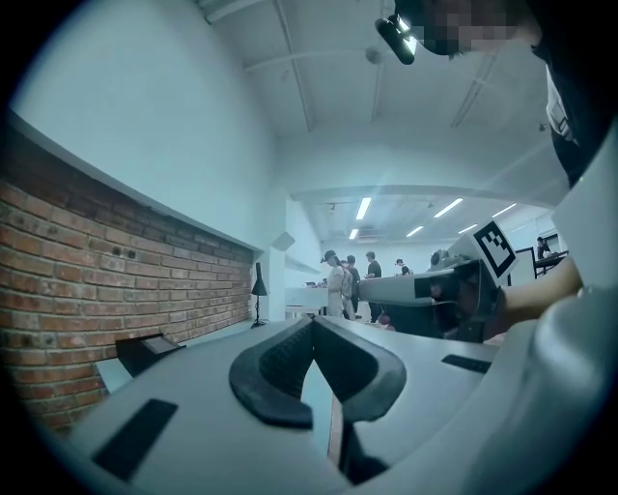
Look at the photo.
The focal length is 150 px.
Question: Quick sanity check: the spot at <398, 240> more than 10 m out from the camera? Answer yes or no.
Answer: no

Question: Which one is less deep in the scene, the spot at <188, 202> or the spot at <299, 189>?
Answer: spot at <188, 202>

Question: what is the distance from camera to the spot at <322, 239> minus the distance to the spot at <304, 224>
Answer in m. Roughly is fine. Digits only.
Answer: 1.9

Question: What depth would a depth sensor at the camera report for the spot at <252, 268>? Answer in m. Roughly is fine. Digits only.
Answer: 1.4

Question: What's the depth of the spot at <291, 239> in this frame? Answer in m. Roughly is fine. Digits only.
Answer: 1.7

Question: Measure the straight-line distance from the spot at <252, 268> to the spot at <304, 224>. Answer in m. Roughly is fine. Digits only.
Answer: 2.3

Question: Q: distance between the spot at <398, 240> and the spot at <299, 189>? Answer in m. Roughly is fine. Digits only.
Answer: 4.8

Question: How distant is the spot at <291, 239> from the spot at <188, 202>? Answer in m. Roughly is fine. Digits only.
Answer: 1.2

